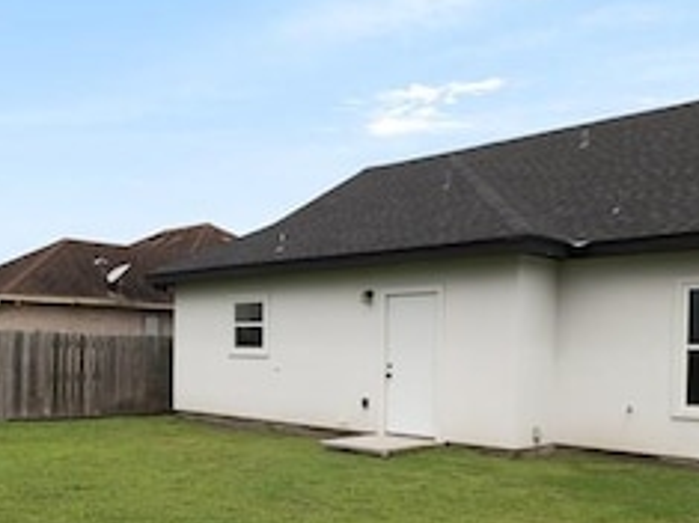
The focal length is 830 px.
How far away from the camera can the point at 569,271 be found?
406 inches

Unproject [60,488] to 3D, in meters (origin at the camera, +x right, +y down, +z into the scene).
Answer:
(-2.57, 2.03, 7.07)

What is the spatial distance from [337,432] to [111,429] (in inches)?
141

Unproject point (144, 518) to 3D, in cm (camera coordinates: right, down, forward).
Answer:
(-152, 191, 589)

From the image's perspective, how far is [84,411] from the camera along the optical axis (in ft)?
47.6

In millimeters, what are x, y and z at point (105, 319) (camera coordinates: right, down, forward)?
(-6404, 1579, 21391)

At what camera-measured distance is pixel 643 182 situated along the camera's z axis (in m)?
10.8

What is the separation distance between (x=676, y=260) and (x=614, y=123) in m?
4.15

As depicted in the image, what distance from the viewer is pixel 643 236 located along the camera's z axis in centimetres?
940

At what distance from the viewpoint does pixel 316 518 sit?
608 centimetres

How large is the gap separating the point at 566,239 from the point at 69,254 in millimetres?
16088

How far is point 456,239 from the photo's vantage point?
1028cm

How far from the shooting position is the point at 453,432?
33.7 feet

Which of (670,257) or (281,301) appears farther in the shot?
(281,301)

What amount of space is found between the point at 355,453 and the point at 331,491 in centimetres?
254

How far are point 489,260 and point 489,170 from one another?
3657mm

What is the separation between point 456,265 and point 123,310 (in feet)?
43.3

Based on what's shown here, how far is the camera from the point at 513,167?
13180 millimetres

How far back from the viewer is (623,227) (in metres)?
9.88

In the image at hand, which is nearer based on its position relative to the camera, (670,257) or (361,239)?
(670,257)
